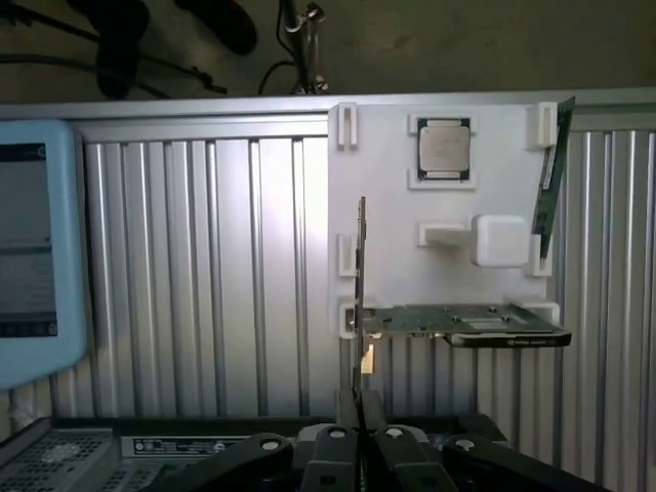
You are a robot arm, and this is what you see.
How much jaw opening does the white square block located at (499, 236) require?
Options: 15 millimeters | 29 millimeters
29 millimeters
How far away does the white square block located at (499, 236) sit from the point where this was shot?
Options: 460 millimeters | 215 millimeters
215 millimeters
